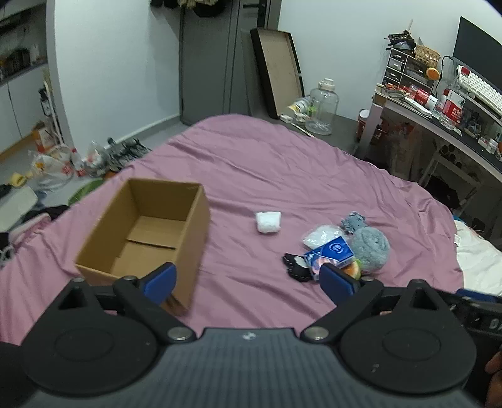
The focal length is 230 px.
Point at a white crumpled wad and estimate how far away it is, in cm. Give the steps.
Location: (268, 222)
Edge pixels: (255, 223), (280, 221)
Apparent size = sqrt((280 - 255)^2 + (223 - 221)^2) = 25 px
True size: about 4.5 cm
Distance = focal length * true size / apparent size = 230 * 4.5 / 25 = 41.4 cm
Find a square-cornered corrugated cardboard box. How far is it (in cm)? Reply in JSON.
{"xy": [147, 232], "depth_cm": 41.2}
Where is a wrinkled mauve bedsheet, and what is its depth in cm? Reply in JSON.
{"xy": [282, 169], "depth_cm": 59.4}
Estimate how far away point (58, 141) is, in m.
1.21
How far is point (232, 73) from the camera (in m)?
1.30
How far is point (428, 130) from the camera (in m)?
0.76
